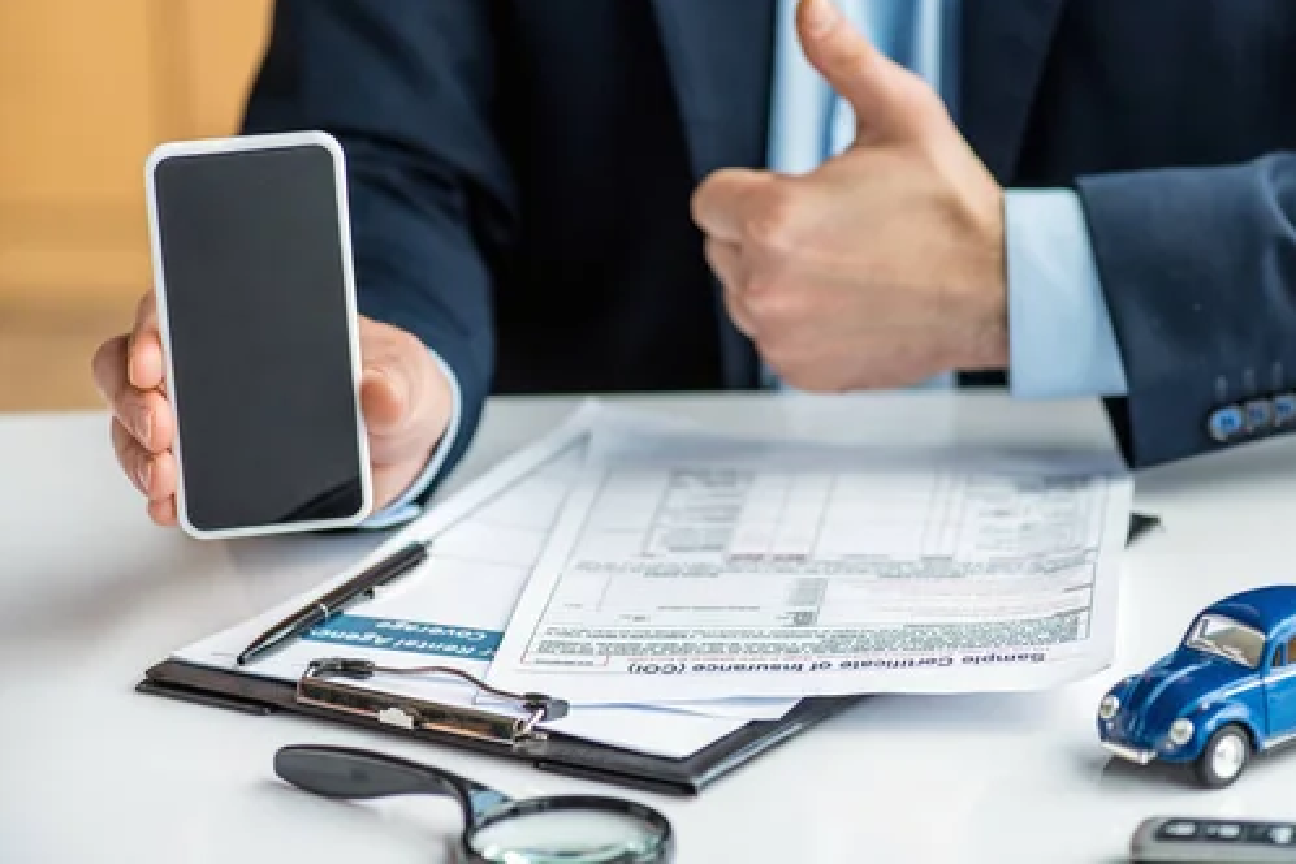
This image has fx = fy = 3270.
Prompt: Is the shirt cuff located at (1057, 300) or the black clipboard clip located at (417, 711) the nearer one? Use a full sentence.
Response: Comparing how far the shirt cuff located at (1057, 300) and the black clipboard clip located at (417, 711) are from the camera, the nearer is the black clipboard clip.

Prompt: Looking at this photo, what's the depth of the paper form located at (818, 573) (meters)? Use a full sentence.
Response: The estimated depth of the paper form located at (818, 573) from the camera is 1.20m.

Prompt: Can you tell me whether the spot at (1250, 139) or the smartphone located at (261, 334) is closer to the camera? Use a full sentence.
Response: Comparing the spot at (1250, 139) with the smartphone located at (261, 334), the nearer to the camera is the smartphone located at (261, 334).

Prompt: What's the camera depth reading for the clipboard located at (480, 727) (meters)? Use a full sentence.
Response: The distance between the lens and the clipboard located at (480, 727) is 1.06m.

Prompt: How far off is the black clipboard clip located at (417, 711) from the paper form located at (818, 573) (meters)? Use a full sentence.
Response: The distance from the paper form located at (818, 573) to the black clipboard clip located at (417, 711) is 0.19m.

